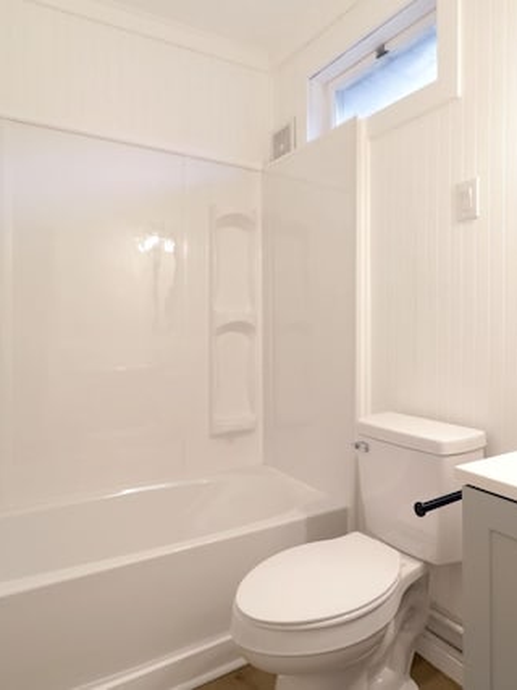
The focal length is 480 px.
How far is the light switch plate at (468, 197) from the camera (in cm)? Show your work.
Endpoints: (466, 179), (466, 222)
Physical size ≈ 13.3 cm
Size in the image = 222 - 179 = 43 px
Distance = focal length · physical size / size in the image = 480 · 13.3 / 43 = 148.5 cm
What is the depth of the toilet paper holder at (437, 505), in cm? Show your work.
Endpoints: (413, 511), (462, 497)
Physical size ≈ 12.3 cm
Size in the image = √((462 - 413)² + (511 - 497)²) = 51 px
Distance = focal length · physical size / size in the image = 480 · 12.3 / 51 = 115.8 cm
